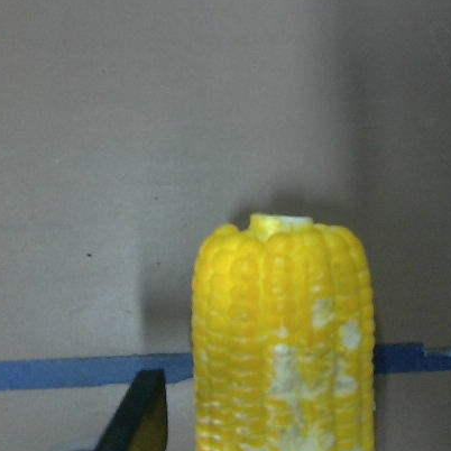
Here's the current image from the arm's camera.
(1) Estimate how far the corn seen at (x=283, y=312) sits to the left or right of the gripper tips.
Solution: Left 0.4 in
